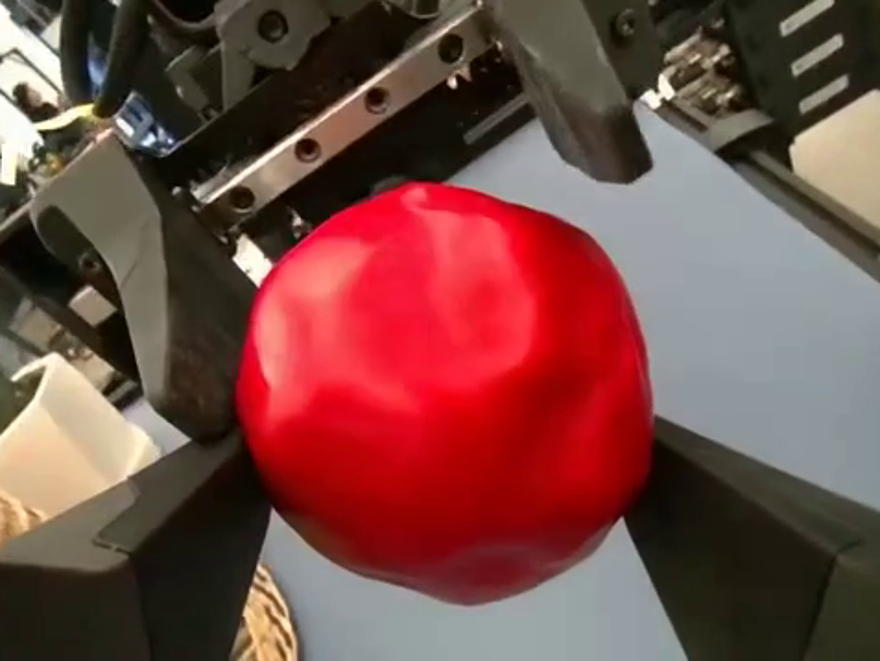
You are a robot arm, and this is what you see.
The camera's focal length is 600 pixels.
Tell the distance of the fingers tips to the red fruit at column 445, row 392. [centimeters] 3.6
